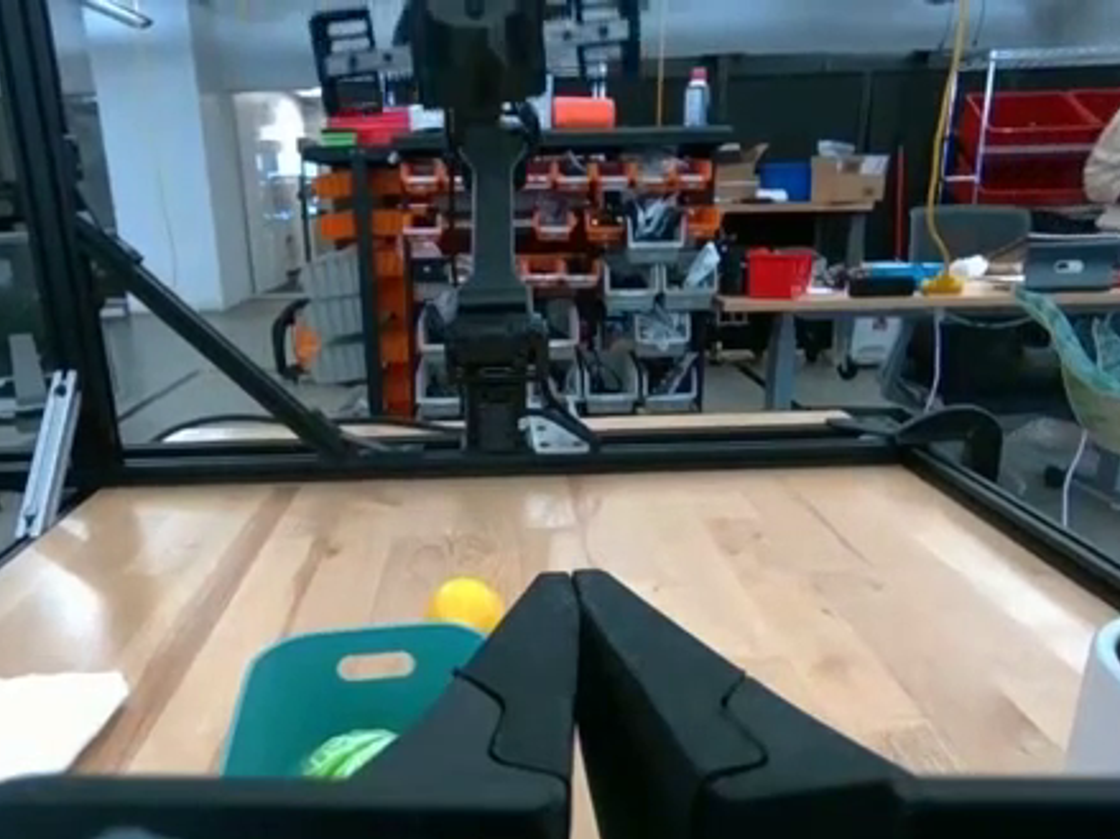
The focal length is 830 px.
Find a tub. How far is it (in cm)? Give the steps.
Position in the image: (338, 694)
Edge pixels: (227, 732), (478, 632)
Size in the image = sqrt((478 - 227)^2 + (732 - 632)^2) = 270 px
True size: about 11.5 cm
Distance from the camera = focal length * true size / size in the image = 830 * 11.5 / 270 = 35.4 cm
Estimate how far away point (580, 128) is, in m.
2.042
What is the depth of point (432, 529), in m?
0.619
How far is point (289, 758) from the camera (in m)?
0.351
